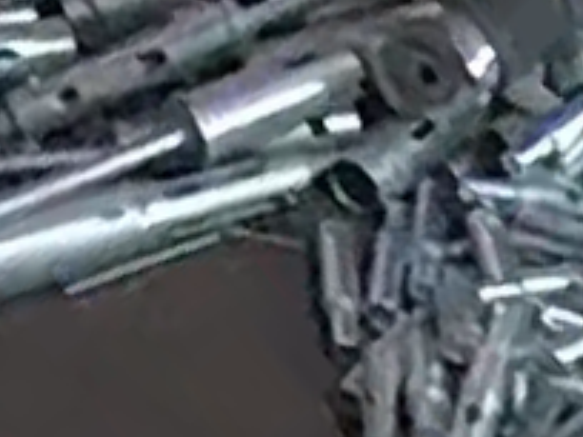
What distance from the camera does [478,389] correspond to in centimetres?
47.7

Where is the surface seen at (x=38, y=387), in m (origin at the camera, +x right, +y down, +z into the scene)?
(-0.069, 0.046, 0.497)

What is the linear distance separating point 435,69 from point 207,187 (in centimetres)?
8.2

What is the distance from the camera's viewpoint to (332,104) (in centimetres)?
56.6

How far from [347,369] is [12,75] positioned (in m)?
0.15

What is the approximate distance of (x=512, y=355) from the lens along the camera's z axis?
1.569 ft

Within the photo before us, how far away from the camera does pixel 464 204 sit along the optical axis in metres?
0.55

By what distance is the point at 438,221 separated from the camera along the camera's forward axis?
55.4 cm

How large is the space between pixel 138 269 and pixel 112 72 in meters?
0.07

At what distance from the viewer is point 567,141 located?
21.82 inches

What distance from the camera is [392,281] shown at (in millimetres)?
536

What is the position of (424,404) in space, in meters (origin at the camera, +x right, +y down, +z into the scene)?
(0.036, 0.050, 0.478)

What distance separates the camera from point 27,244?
52.5cm

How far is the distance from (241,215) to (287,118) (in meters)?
0.03

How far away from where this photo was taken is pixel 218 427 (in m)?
0.50

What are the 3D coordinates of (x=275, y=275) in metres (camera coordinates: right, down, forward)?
(-0.005, 0.017, 0.536)

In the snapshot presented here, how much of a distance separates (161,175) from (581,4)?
15.5 cm
